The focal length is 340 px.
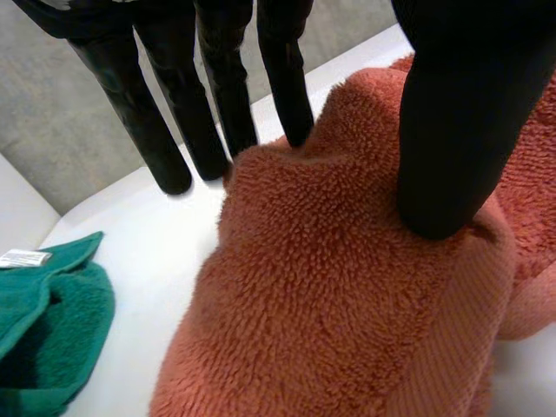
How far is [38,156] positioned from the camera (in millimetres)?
571

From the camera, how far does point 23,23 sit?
49.5 cm

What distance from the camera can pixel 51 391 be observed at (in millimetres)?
170

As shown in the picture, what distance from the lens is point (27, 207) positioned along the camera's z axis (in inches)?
20.97

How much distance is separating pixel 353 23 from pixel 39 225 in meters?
0.625

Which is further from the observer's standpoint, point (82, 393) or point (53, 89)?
point (53, 89)

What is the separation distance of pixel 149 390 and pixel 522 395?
0.148 metres

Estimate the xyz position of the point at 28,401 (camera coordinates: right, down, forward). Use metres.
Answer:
(-0.121, 0.092, 0.163)

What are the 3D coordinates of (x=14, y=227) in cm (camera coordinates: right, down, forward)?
(-37.7, 2.3, 48.1)

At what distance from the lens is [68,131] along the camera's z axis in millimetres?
566

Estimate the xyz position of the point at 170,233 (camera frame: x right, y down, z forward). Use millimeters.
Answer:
(-94, 19, 297)

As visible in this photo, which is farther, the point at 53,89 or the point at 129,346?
the point at 53,89

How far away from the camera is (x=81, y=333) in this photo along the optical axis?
20.4 centimetres

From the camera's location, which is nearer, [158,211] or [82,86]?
[158,211]

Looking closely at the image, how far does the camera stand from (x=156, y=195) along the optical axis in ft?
1.340

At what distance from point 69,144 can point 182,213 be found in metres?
0.382

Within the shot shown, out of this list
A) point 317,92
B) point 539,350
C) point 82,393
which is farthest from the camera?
point 317,92

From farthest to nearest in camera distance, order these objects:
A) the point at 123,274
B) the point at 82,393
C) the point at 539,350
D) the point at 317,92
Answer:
the point at 317,92 > the point at 123,274 > the point at 82,393 > the point at 539,350

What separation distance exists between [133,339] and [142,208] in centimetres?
22.4

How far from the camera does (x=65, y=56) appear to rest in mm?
521

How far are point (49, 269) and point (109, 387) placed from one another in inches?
7.55

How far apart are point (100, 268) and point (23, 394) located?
14.3 cm

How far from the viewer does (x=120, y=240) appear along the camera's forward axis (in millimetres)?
342
